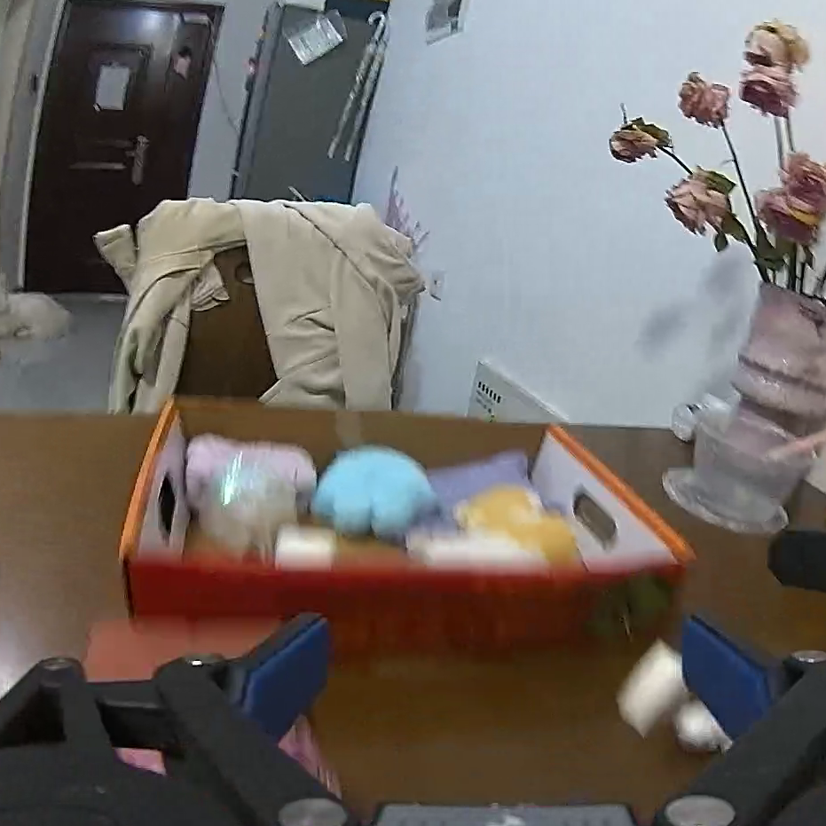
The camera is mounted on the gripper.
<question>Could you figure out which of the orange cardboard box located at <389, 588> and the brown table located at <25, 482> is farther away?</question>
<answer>brown table</answer>
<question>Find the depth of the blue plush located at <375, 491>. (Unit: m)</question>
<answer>0.472</answer>
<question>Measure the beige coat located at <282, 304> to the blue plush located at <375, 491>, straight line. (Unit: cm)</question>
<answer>73.7</answer>
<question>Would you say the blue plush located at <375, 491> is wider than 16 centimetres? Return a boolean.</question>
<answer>false</answer>
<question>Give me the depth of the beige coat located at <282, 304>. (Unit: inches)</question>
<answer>42.5</answer>
